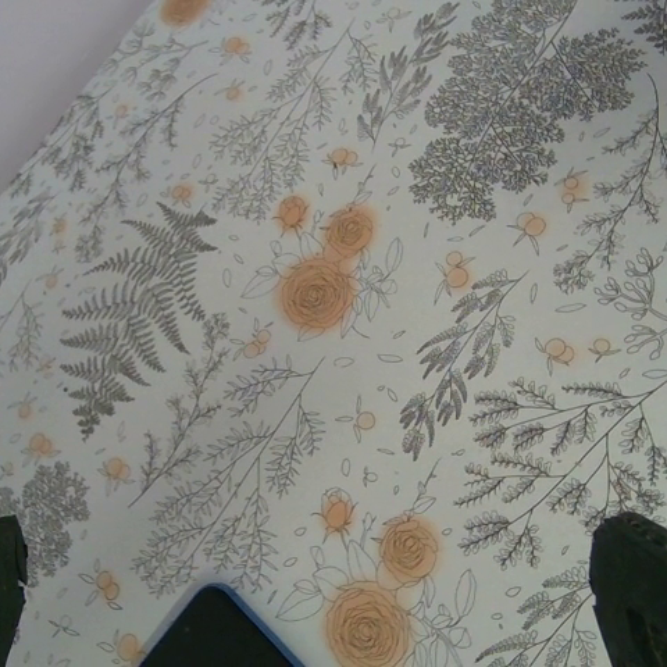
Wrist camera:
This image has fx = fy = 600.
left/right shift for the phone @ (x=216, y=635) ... left 4.2cm
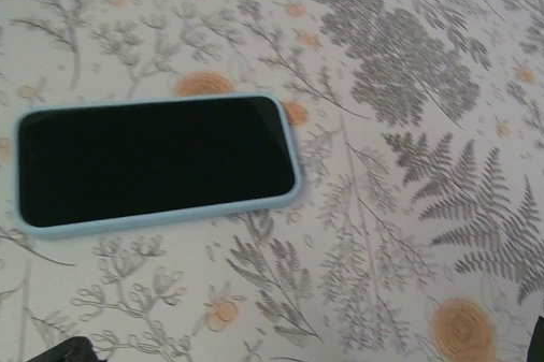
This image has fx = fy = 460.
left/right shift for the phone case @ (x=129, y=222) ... left 10.5cm
